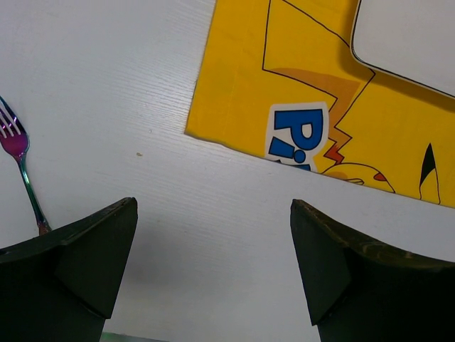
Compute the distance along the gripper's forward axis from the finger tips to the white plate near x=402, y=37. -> 28 cm
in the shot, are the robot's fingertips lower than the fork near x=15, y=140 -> yep
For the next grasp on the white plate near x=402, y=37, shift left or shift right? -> right
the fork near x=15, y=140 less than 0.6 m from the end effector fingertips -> yep
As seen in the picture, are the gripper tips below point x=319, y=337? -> nope
